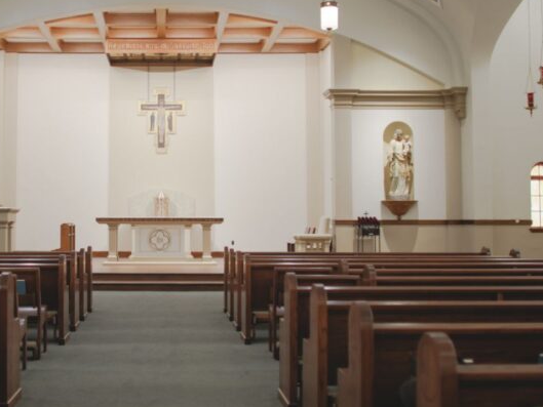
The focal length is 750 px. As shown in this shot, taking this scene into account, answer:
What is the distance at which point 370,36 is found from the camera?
40.8ft

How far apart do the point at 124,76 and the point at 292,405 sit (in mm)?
11618

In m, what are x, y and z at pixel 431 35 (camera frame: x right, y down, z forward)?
(2.54, -2.71, 12.53)

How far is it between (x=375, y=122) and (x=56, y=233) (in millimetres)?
6454

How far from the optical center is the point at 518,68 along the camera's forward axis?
13372mm

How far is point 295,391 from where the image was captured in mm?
4283

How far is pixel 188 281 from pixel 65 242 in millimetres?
3774

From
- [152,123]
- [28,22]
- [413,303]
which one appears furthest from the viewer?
[152,123]

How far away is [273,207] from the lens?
593 inches

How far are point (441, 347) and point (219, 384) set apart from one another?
3016 millimetres

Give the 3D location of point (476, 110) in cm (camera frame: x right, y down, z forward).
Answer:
(315, -146, 1224)

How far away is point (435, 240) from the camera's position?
41.6 ft

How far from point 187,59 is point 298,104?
238cm

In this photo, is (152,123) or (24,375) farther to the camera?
(152,123)

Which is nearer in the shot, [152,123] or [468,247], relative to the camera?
[468,247]

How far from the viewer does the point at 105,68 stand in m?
14.8

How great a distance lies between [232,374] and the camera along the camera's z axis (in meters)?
5.12

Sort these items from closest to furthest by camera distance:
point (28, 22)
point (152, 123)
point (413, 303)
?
point (413, 303) → point (28, 22) → point (152, 123)

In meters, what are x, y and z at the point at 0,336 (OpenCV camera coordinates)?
(-1.51, 0.75, 4.05)

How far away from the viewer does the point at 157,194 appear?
48.7 feet

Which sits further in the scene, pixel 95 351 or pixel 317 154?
pixel 317 154

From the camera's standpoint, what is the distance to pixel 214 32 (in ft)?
45.7

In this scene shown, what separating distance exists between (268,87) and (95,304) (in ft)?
25.6
